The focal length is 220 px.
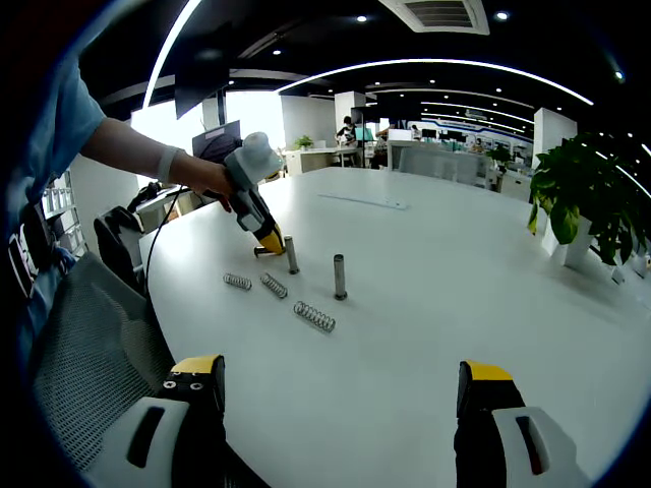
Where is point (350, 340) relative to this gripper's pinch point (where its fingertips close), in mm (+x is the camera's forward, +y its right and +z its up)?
(87, 10, -22)

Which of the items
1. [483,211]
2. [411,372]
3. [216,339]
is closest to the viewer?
[411,372]

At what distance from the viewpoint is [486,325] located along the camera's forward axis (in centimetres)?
20.4

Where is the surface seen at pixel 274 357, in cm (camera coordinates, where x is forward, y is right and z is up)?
(19.5, -6.3, -9.9)

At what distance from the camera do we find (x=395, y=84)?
3766 millimetres

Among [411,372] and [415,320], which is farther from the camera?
[415,320]

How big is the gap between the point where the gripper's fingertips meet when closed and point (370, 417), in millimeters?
72

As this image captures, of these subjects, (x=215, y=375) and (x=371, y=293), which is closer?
(x=215, y=375)

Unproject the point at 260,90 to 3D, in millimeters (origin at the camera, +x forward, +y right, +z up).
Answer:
(3530, -1707, 3799)

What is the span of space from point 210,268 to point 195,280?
3.7 cm

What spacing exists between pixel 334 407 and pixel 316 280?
0.184 metres

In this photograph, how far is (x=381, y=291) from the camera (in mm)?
277

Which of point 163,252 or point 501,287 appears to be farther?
point 163,252

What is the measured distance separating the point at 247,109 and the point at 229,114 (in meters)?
0.449

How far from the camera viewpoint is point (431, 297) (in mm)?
257

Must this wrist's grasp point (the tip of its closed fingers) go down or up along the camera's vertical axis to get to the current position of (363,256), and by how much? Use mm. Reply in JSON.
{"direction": "up", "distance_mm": 66}

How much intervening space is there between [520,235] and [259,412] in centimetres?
63.2

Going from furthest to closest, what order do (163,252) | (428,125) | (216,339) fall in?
(428,125) → (163,252) → (216,339)

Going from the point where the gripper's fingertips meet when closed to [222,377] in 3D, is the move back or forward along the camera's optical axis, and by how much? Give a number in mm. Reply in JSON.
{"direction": "back", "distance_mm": 47}

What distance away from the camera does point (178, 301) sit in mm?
267

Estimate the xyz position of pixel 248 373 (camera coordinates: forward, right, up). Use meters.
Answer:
(0.177, -0.086, -0.112)

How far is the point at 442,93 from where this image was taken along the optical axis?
403.6cm

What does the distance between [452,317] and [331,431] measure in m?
0.183

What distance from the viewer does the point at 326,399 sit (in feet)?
0.515

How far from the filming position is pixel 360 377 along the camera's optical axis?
0.570 feet

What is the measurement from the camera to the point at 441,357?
0.181 metres

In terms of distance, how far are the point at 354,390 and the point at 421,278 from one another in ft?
0.627
